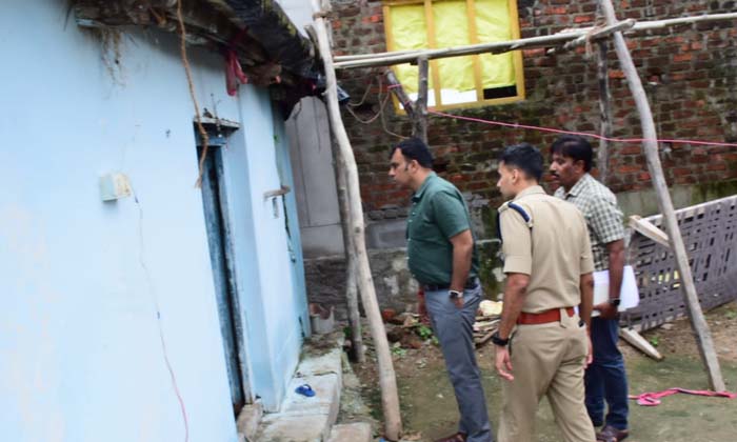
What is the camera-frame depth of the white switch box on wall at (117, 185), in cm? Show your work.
Edge pixels: (99, 187), (131, 187)
Physical span parallel to the image plane ≈ 11.3 cm
Apparent span = 131 − 99 = 32 px
Focal length ≈ 690 px
Depth = focal length × physical span / apparent span = 690 × 11.3 / 32 = 243.7 cm
